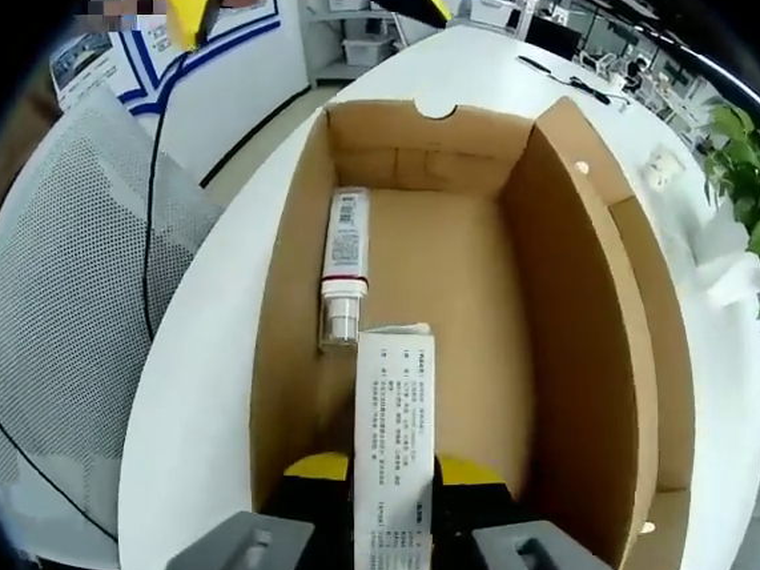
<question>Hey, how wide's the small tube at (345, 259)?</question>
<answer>around 2.6 cm</answer>
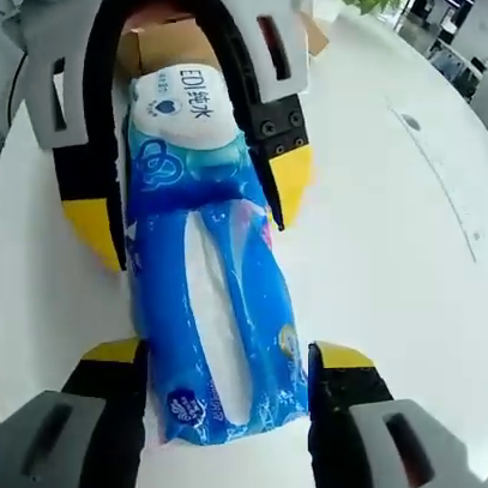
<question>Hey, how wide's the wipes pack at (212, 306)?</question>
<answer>around 7.9 cm</answer>
